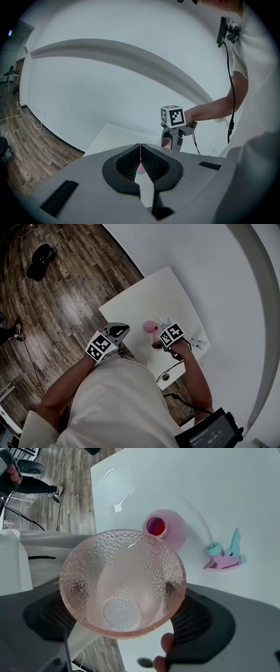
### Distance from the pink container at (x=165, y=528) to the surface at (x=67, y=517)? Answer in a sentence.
Taking depth into account, the surface at (x=67, y=517) and the pink container at (x=165, y=528) are 179.5 cm apart.

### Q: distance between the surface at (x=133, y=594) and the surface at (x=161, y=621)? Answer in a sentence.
Going straight from the surface at (x=133, y=594) to the surface at (x=161, y=621) covers 2.7 cm.

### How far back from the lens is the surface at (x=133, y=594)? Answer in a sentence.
The picture puts the surface at (x=133, y=594) at a depth of 8.5 cm.

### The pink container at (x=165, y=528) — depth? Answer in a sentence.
Along the camera's viewing axis, the pink container at (x=165, y=528) is 11.2 cm out.

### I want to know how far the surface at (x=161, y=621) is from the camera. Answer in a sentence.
Seen from the camera, the surface at (x=161, y=621) lies at a depth of 6.7 cm.

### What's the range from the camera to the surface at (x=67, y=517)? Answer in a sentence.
From the viewpoint of this photo, the surface at (x=67, y=517) is 139.2 cm away.

